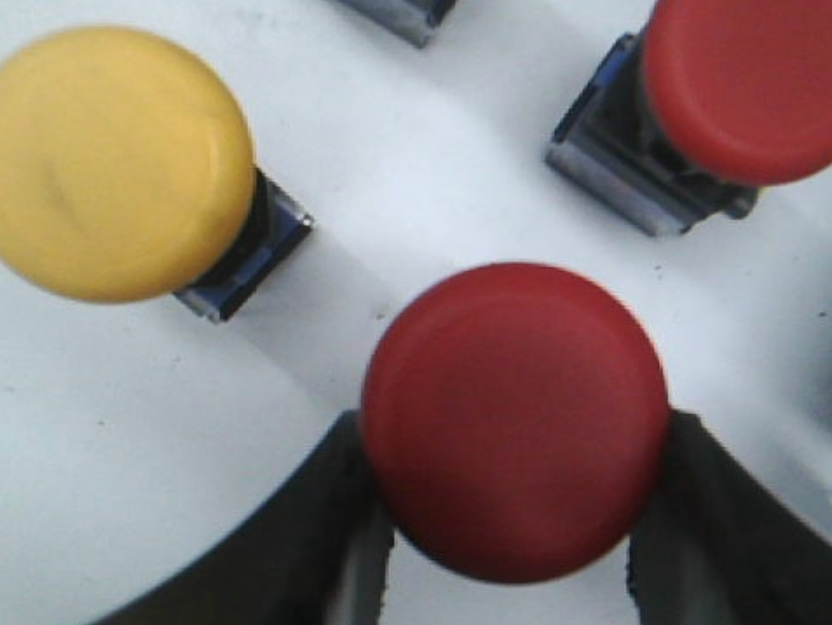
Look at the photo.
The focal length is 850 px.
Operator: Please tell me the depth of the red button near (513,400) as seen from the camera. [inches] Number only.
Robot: 4
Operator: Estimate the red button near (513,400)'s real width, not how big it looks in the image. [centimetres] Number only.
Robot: 4
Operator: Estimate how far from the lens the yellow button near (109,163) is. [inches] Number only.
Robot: 5
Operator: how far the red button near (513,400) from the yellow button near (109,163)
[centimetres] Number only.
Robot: 6
